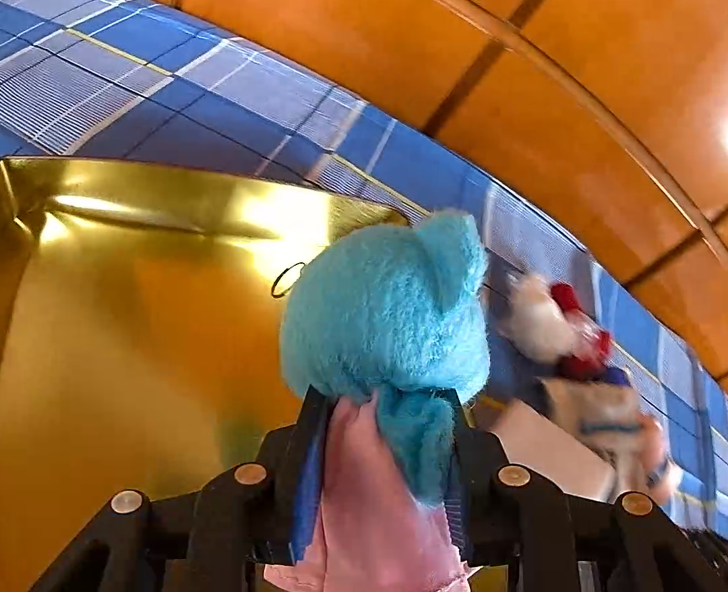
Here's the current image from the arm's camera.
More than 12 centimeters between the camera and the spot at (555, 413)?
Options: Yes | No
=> Yes
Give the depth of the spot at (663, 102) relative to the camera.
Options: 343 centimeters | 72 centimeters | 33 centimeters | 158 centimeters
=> 33 centimeters
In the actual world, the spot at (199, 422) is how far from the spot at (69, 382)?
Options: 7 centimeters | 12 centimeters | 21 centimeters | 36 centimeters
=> 7 centimeters
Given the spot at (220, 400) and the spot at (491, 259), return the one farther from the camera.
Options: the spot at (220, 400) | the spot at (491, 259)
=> the spot at (491, 259)
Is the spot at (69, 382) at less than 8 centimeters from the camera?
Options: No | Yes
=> No
